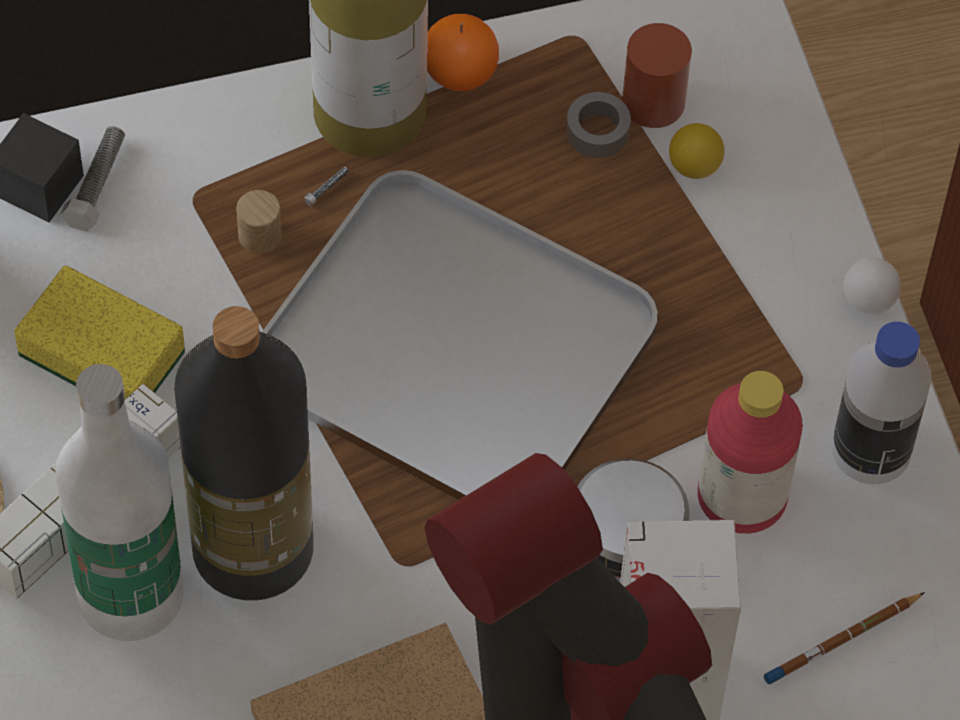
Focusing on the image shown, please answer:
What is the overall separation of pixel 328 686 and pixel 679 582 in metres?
0.289

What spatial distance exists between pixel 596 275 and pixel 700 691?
379 millimetres

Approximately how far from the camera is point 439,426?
2.557 m

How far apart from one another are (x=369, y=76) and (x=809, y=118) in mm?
362

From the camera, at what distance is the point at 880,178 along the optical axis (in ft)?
11.298

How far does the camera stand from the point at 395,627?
2479 mm

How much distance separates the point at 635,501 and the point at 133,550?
1.233 ft

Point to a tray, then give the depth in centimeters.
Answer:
(458,336), 259.7 centimeters

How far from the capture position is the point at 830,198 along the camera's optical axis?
2.671 meters

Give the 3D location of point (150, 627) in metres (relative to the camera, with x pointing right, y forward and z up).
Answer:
(-0.233, 2.459, -0.190)

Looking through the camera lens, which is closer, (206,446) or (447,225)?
(206,446)

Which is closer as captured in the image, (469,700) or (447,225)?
(469,700)

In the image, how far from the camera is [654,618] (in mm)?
2071

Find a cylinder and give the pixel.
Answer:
(656, 75)

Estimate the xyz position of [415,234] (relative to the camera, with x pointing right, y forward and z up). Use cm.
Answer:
(-4.9, 264.1, 9.5)

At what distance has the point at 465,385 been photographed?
257.5cm

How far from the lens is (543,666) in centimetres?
206.5

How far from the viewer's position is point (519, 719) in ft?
6.922

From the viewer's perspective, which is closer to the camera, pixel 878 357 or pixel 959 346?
pixel 878 357
